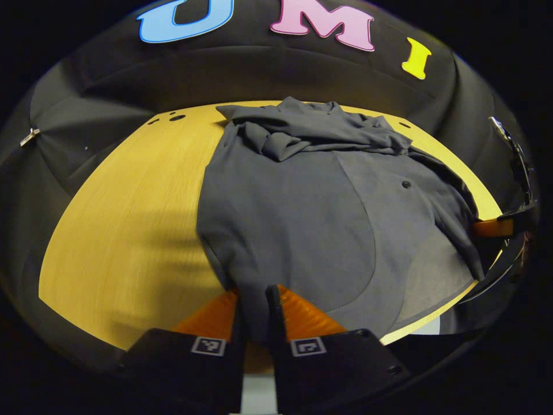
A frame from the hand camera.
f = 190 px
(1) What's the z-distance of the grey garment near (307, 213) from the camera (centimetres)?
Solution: Approx. 20.2 centimetres
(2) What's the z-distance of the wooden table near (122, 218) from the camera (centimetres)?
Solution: Approx. 18.3 centimetres
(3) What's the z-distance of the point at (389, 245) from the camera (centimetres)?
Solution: Approx. 17.2 centimetres
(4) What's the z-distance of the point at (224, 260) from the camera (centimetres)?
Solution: Approx. 15.6 centimetres
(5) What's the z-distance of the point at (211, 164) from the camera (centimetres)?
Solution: Approx. 25.4 centimetres
